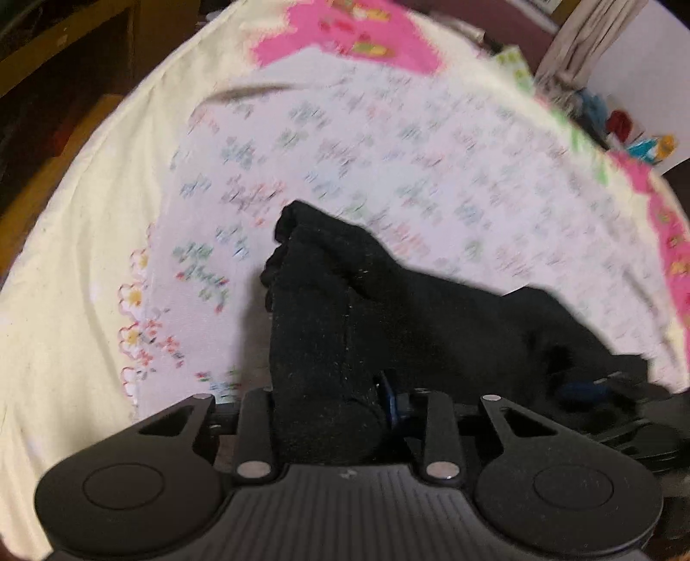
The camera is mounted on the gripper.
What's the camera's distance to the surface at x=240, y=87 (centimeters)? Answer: 28.0 centimeters.
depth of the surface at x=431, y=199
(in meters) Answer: 0.316 meters.
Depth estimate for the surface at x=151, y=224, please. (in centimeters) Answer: 18.8 centimeters.
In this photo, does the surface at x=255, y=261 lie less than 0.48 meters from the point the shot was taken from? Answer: Yep.
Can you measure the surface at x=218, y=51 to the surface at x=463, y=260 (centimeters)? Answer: 40.8 centimeters.
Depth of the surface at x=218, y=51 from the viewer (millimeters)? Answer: 306 millimeters.
